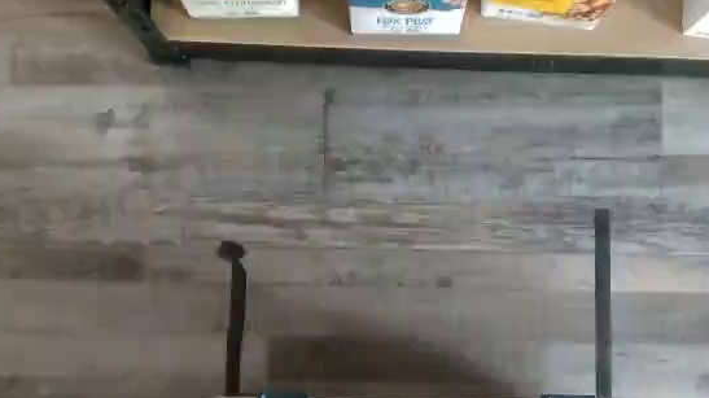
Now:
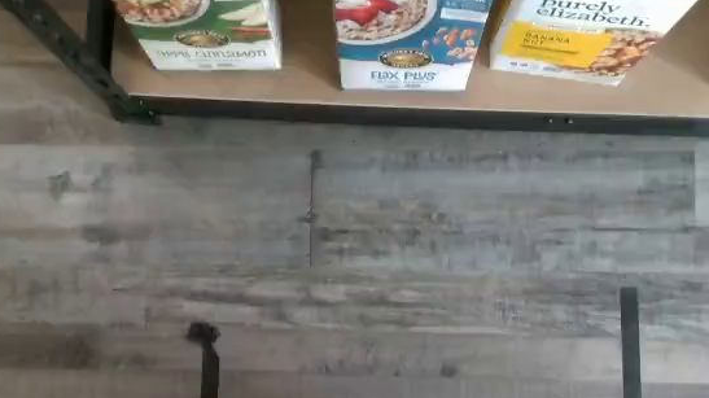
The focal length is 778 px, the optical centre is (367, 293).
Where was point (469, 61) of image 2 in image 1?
[462, 8]
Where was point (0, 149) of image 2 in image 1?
[53, 90]
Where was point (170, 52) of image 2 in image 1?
[203, 2]
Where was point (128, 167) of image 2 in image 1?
[165, 106]
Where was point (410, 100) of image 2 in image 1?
[410, 43]
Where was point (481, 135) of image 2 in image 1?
[474, 75]
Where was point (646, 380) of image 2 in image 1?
[615, 289]
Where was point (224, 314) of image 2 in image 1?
[250, 234]
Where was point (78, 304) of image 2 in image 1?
[124, 225]
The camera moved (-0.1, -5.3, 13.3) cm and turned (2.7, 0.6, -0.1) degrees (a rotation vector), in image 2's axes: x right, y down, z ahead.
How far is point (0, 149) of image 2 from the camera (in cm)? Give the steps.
Same point in image 1: (53, 90)
Lens distortion: small
Corrected for the turn = (53, 90) rotated by (-2.7, -0.6, 0.1) degrees = (47, 127)
Disparity in x = 47 - 0 = 47 px
Pixels from centre = 47 - 367 = -320 px
Depth = (focal length * move right - pixels from centre * move ahead) / disparity = (778 * (-0.1) - (-320) * 13.3) / 47 = (-77.8 - (-4256)) / 47 = 4178.2 / 47 = 88.9 cm
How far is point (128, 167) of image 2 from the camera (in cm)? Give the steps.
Same point in image 1: (165, 106)
Lens distortion: small
Corrected for the turn = (165, 106) rotated by (-2.7, -0.6, 0.1) degrees = (159, 144)
Disparity in x = 159 - 128 = 31 px
Pixels from centre = 159 - 367 = -208 px
Depth = (focal length * move right - pixels from centre * move ahead) / disparity = (778 * (-0.1) - (-208) * 13.3) / 31 = (-77.8 - (-2766.4)) / 31 = 2688.6 / 31 = 86.7 cm
